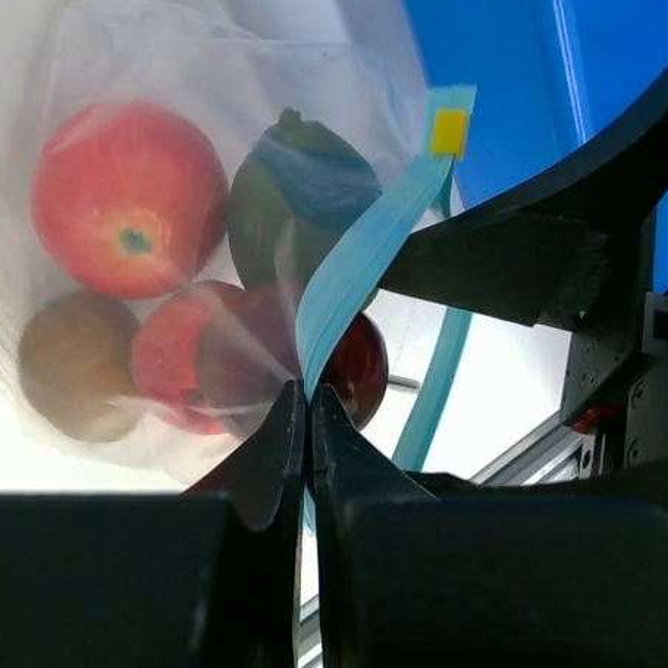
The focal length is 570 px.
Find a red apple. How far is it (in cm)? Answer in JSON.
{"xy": [131, 182], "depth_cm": 23.2}
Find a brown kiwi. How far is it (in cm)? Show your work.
Pixel: (75, 344)
Edges: (18, 364), (128, 366)
Size in pixels = √((128 - 18)² + (366 - 364)²) = 110 px
Physical size ≈ 5.3 cm
Depth = focal length · physical size / size in pixels = 570 · 5.3 / 110 = 27.5 cm
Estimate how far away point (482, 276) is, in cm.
19.0
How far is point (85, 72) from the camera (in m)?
0.255
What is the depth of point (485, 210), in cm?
17.7
